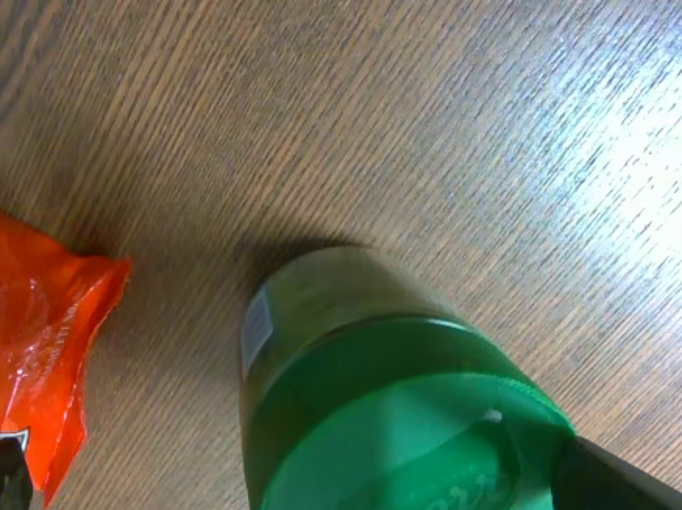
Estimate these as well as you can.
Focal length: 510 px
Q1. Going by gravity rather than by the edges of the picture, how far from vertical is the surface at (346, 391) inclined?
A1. 8 deg

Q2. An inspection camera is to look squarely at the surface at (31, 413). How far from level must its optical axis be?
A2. 61 deg

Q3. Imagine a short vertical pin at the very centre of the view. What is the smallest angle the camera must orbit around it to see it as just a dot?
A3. 19 deg

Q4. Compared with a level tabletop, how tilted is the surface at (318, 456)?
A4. 14 deg

